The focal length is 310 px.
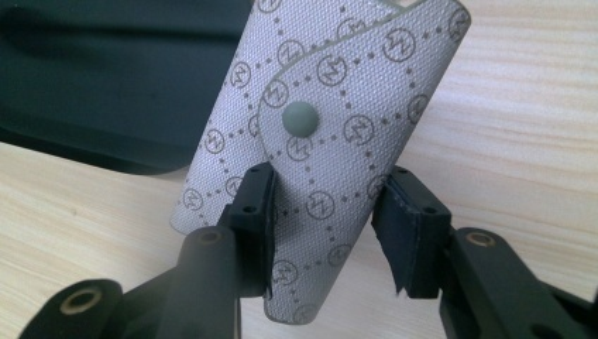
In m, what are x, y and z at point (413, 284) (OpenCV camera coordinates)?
(0.028, 0.028, 0.075)

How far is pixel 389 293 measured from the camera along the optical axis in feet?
0.587

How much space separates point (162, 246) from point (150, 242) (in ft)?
0.037

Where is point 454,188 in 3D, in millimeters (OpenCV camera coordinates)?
(84, 10, 164)

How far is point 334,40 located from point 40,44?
0.884 ft

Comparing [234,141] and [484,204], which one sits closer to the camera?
[234,141]

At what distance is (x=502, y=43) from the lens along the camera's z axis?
0.152m

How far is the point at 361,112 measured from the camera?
8.3 centimetres

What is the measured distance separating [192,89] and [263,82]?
0.415 feet

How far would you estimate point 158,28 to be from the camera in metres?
0.205

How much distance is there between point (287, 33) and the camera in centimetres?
8.8

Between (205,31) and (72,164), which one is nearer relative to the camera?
(205,31)

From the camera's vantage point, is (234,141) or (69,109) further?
(69,109)

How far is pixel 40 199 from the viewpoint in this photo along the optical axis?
0.253 m

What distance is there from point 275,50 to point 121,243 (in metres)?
0.212

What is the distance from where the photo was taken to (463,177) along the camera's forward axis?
0.162 m

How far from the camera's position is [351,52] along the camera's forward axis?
0.080 m

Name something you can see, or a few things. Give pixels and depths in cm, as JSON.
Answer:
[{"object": "tray", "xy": [106, 85], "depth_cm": 22.3}, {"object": "wallet", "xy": [325, 133], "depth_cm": 8.7}]
